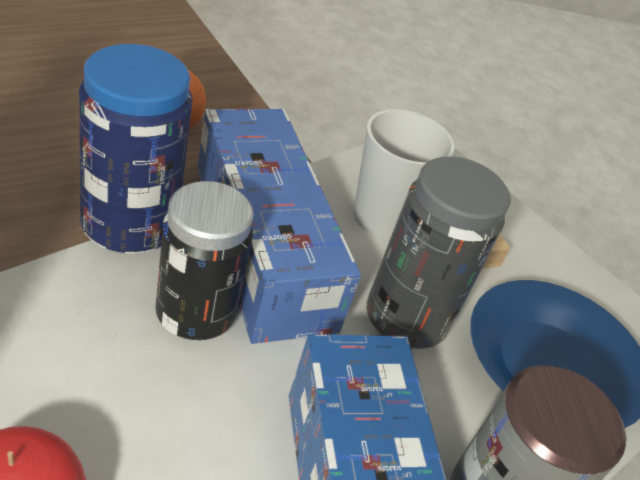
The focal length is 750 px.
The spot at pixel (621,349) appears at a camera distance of 625 mm.
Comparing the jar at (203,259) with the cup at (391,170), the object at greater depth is the cup.
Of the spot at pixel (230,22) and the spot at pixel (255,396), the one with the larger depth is the spot at pixel (230,22).
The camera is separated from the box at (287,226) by 566 mm.
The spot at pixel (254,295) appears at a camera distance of 548 mm.
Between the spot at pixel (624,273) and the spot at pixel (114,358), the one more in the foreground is the spot at pixel (114,358).
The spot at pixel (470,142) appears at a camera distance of 2112 mm.
